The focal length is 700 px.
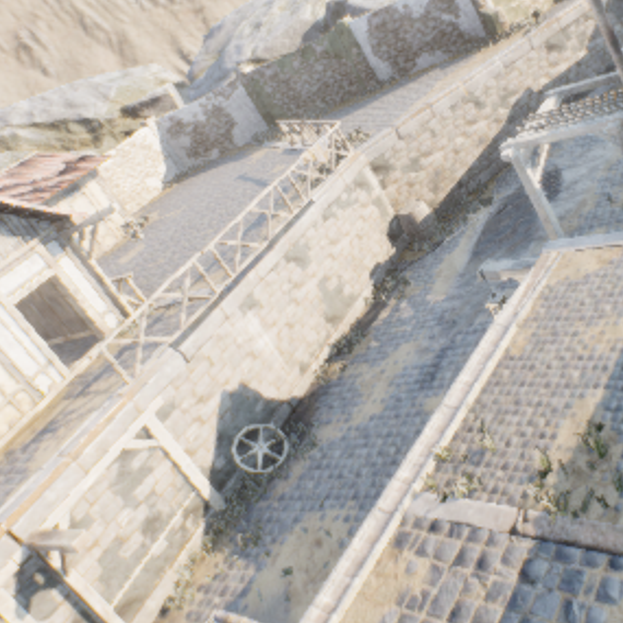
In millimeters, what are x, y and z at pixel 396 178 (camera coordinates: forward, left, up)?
(22060, -2766, 4317)

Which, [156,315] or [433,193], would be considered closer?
[156,315]

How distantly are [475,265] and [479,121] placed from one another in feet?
21.4

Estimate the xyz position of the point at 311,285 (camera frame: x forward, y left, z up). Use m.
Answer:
(19.16, -0.09, 0.79)

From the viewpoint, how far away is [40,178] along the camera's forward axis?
28862 millimetres

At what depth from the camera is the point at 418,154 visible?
22.1m

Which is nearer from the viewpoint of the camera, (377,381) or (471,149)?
(377,381)

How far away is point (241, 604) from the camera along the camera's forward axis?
1374 cm

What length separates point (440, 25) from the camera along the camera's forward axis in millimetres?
26096

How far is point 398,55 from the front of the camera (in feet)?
91.6

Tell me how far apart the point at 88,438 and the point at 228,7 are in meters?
49.3

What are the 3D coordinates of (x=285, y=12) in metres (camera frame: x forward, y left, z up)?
(34.56, 1.38, 15.35)

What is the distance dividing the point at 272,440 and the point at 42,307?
818cm

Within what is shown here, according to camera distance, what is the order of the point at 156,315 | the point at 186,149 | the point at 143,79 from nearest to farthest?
the point at 156,315 < the point at 186,149 < the point at 143,79

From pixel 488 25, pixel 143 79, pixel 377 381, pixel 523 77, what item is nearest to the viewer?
pixel 377 381

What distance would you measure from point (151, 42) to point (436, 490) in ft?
181

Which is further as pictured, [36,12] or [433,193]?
[36,12]

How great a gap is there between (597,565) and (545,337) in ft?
11.1

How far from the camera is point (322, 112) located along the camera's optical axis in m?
30.3

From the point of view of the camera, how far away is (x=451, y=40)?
26.3 metres

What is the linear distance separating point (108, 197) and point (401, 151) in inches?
538

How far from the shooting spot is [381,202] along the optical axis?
21903 millimetres

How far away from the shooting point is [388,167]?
21.9 metres
